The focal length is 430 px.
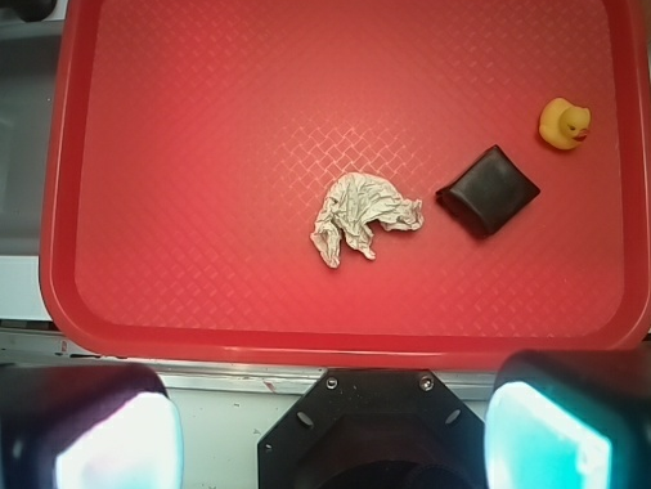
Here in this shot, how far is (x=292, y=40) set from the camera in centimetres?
33.4

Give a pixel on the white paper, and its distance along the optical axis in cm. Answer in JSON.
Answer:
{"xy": [359, 215], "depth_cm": 31.2}

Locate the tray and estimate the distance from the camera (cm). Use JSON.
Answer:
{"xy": [187, 324], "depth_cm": 31.6}

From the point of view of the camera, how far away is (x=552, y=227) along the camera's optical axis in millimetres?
320

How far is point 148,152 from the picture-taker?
32.7 cm

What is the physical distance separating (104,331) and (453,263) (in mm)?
265

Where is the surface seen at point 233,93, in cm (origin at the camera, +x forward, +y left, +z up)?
(33.1, 7.3, 11.9)

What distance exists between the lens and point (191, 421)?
0.320 meters

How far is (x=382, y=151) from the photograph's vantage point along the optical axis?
1.064ft

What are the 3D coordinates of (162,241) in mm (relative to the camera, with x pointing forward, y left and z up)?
(321, 124, 2)

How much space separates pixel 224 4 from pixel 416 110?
0.180 m

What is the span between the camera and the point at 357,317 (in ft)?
1.031

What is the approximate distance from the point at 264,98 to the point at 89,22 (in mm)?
169

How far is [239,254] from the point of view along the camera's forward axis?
1.048 feet

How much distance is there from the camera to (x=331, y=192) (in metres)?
0.315

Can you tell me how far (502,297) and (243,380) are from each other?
20.3cm
